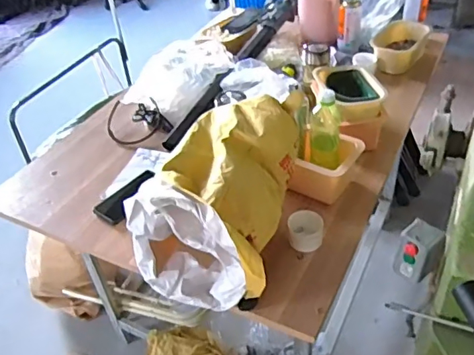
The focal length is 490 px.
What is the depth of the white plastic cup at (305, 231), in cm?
93.2
